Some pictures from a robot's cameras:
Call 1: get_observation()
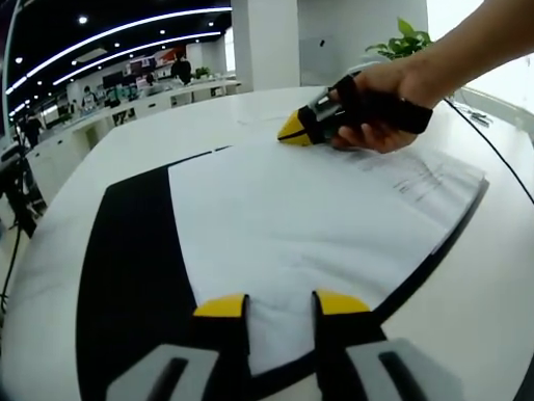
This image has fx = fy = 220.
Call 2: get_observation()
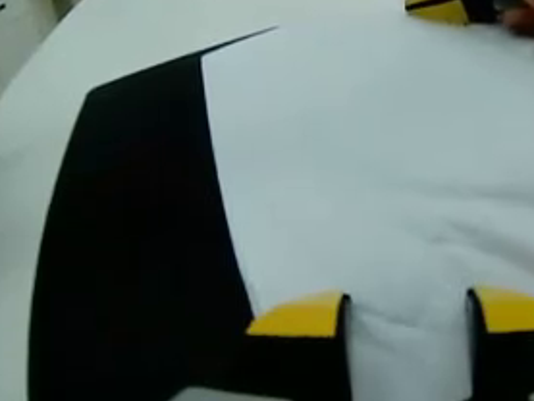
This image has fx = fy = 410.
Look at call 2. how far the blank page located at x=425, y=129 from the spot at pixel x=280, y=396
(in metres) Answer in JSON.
{"value_m": 0.145}

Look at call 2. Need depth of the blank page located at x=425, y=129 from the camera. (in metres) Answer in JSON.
{"value_m": 0.178}

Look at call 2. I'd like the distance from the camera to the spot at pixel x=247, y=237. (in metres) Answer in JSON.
{"value_m": 0.165}

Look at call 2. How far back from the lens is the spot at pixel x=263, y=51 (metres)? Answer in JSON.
{"value_m": 0.292}

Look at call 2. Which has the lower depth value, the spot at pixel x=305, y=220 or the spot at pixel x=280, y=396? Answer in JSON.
{"value": "spot at pixel x=280, y=396"}

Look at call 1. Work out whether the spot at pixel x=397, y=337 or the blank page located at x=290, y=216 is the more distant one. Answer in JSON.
{"value": "blank page located at x=290, y=216"}

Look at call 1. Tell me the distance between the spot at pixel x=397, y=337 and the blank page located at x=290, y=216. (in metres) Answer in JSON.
{"value_m": 0.126}

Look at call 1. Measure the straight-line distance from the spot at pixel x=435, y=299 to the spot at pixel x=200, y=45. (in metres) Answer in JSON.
{"value_m": 7.489}

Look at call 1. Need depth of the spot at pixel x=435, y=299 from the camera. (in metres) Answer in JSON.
{"value_m": 0.101}

